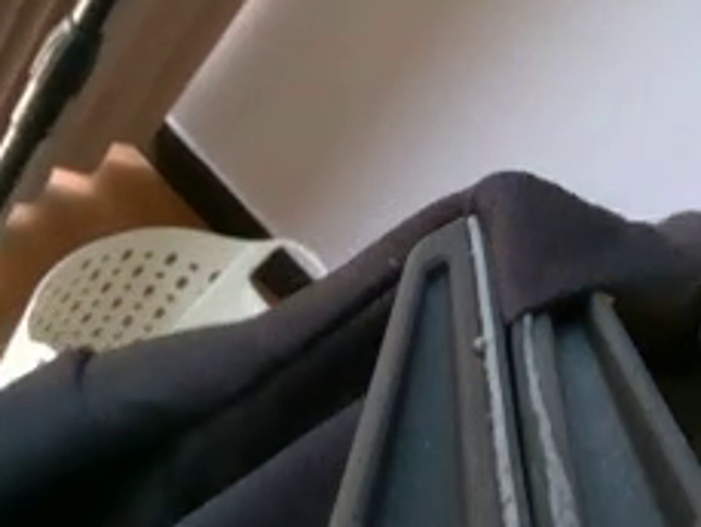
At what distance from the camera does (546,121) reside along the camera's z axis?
61.94 inches

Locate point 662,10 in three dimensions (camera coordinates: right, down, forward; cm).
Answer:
(45.8, -37.1, 143.9)

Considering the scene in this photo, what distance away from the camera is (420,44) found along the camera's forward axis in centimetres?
163.4

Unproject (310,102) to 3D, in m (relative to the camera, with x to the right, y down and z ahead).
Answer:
(-0.067, -0.281, 1.758)

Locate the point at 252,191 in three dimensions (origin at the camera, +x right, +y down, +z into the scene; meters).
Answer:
(-0.179, -0.133, 1.864)

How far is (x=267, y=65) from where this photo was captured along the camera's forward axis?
1770 millimetres

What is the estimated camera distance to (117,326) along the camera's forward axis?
1.437 metres

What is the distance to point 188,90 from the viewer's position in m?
1.851

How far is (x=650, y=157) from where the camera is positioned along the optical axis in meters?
1.508

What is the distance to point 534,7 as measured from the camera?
1531mm

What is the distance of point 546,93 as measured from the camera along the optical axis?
1.560 meters

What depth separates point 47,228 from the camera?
169.0 cm
